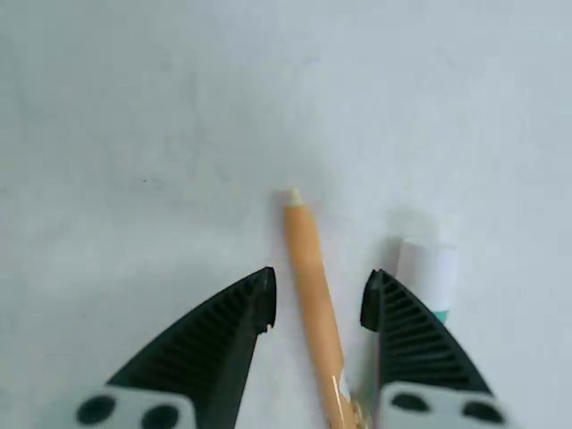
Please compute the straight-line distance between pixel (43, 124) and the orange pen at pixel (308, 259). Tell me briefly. The distance from pixel (43, 124) to the orange pen at pixel (308, 259) is 104 mm.
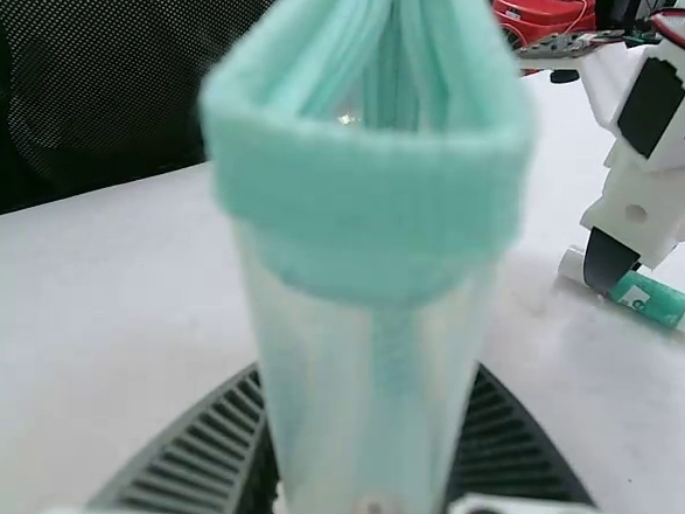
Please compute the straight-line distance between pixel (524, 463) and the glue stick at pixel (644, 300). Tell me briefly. The distance from pixel (524, 463) to the glue stick at pixel (644, 300) is 213 mm.
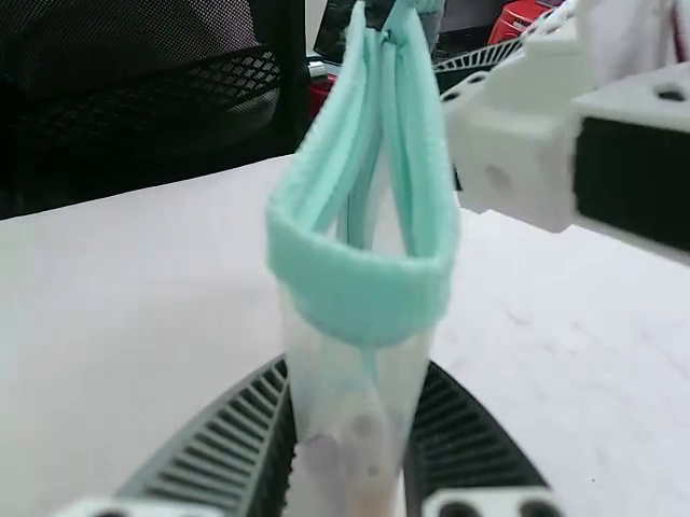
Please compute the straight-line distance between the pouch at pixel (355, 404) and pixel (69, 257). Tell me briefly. The distance from the pouch at pixel (355, 404) to pixel (69, 257) is 321 mm.
